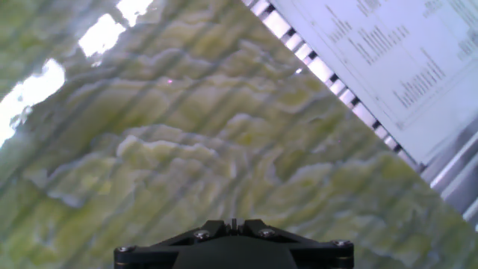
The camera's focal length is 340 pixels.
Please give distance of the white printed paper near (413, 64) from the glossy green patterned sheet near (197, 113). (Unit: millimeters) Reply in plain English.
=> About 279 mm, straight-line.
